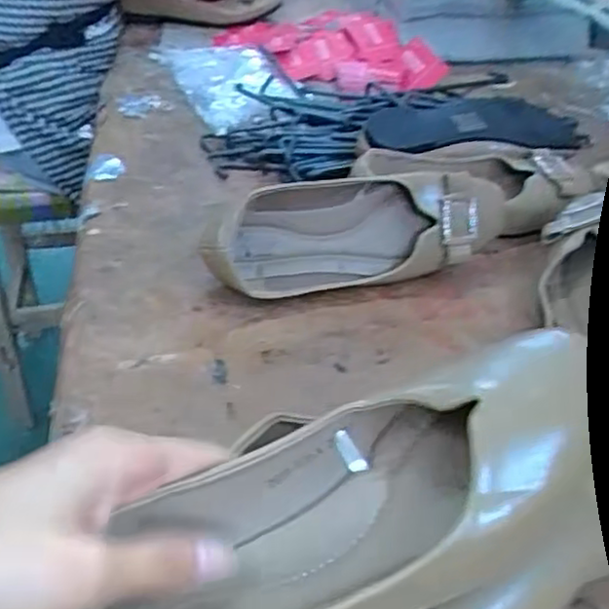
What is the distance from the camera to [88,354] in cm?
48.0

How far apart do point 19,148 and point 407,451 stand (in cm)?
88.6

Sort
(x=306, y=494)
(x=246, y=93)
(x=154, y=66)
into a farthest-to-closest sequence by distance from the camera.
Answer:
(x=154, y=66) → (x=246, y=93) → (x=306, y=494)

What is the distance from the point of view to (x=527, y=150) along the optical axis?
2.117 ft

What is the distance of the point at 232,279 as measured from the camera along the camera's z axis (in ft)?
1.69

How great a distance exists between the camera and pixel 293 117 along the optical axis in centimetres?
74.6

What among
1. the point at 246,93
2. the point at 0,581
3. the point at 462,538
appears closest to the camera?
the point at 0,581

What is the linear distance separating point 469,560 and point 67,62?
0.90 m

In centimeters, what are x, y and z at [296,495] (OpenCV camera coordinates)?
(-0.3, 7.9, 28.5)

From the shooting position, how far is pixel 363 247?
0.55 meters

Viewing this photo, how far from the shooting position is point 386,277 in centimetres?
54.6

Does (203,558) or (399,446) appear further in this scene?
(399,446)

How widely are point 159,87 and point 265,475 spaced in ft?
2.16

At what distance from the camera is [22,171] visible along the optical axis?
102.5 centimetres

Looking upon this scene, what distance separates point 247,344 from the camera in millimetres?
495

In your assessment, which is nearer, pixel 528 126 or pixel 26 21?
pixel 528 126

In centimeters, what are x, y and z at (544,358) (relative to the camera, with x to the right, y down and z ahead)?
(9.7, 2.2, 28.0)

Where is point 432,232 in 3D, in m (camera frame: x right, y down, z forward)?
(0.098, -0.056, 0.534)

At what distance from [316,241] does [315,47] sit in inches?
16.58

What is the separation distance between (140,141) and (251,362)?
0.36 metres

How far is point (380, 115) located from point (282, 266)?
21.0 cm

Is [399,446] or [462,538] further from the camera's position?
[399,446]

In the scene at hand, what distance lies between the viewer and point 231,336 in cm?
50.0
